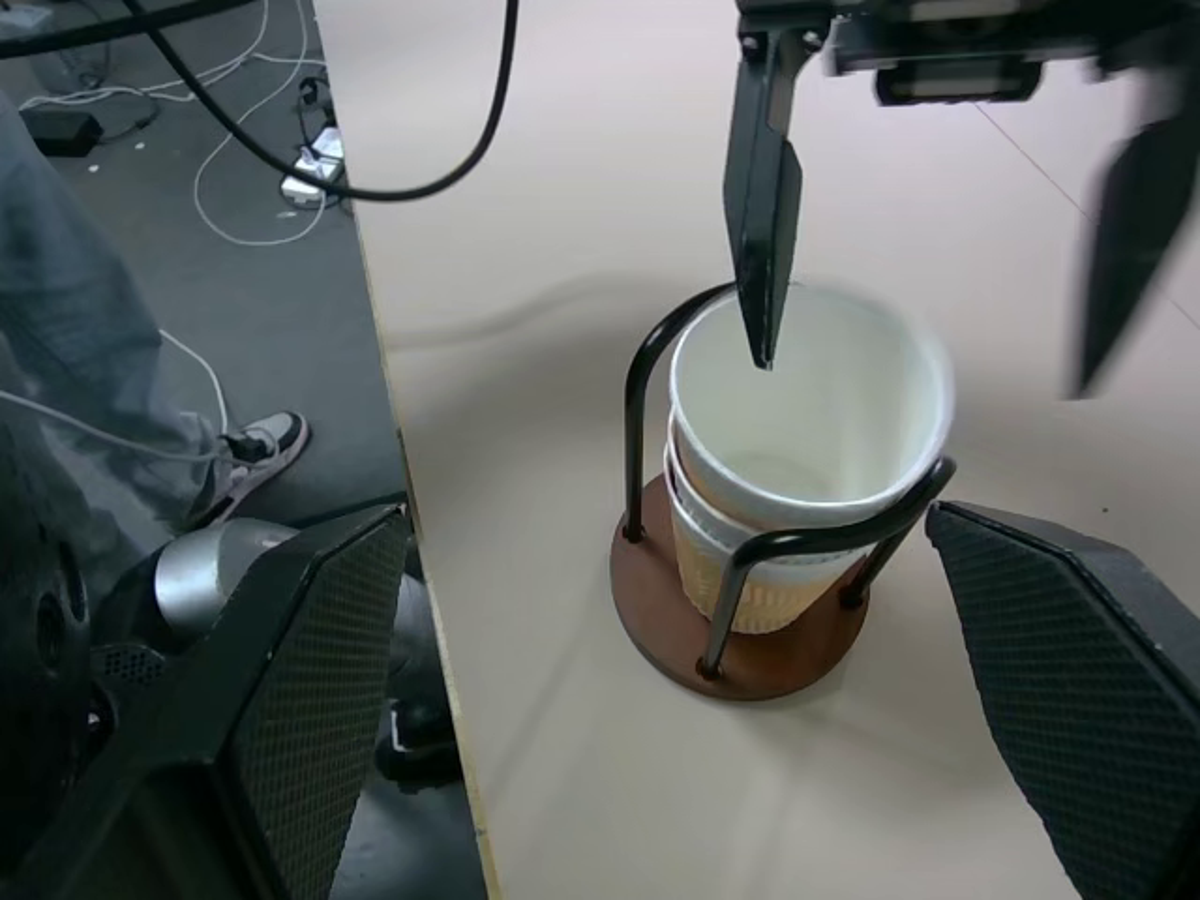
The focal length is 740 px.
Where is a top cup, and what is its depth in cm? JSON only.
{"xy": [814, 441], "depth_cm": 24.1}
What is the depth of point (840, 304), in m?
0.209
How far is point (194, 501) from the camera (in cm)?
106.4
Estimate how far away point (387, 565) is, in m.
0.095
